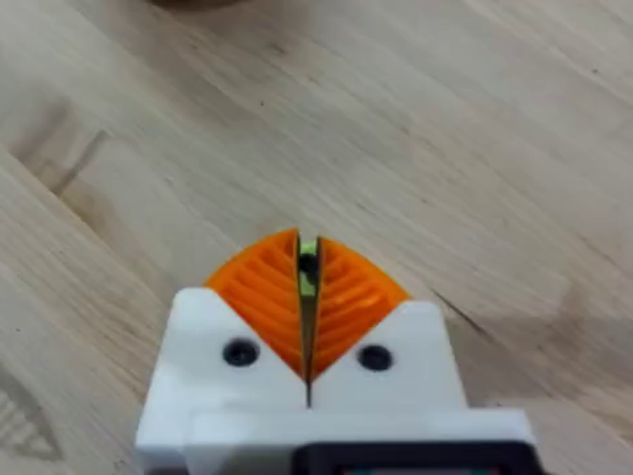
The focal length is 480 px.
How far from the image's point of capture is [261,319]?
0.16 metres

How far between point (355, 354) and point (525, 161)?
0.17 m

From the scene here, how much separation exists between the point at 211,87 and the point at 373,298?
18.1 centimetres

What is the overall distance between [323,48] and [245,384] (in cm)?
22.0

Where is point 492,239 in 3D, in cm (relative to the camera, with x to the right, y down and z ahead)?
(8.8, 0.1, 24.6)

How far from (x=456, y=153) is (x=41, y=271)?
0.23 metres

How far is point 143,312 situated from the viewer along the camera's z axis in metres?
0.25

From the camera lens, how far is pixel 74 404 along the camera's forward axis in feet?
0.79

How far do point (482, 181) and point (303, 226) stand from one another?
0.10m

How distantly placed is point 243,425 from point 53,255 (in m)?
0.20

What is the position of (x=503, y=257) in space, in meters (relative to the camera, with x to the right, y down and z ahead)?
(0.092, 0.010, 0.244)

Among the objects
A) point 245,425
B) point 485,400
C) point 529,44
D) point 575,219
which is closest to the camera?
point 245,425

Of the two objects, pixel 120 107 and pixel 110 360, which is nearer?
pixel 110 360

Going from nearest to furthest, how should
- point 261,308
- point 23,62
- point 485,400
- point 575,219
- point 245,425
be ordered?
point 245,425 < point 261,308 < point 485,400 < point 575,219 < point 23,62

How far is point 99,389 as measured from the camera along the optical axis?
0.790 ft

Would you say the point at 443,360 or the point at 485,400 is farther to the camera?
the point at 485,400

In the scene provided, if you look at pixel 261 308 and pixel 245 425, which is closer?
pixel 245 425

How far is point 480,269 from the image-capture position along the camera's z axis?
243mm

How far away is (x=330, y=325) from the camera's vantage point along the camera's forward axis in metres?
0.16

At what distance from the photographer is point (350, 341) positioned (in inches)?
5.77

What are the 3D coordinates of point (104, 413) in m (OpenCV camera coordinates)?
(-0.106, 0.088, 0.238)

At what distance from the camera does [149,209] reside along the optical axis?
26.5 centimetres

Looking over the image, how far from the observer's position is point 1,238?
0.27m
